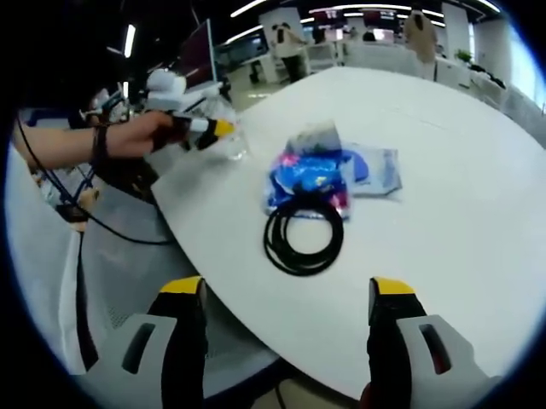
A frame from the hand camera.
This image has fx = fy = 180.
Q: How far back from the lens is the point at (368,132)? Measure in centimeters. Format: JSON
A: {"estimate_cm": 34.0}
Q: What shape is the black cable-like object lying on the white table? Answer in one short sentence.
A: It is coiled into a round loop.
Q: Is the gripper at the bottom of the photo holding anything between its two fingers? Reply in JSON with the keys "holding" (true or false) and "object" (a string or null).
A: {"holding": false, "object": null}
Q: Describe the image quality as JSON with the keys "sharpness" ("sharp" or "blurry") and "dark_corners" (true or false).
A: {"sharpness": "blurry", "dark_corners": true}
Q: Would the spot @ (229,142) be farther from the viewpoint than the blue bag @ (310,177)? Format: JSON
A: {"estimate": true}
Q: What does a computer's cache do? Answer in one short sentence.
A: It keeps recently or often used data close at hand so it can be reached faster.
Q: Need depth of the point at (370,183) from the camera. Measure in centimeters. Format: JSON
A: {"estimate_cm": 24.6}
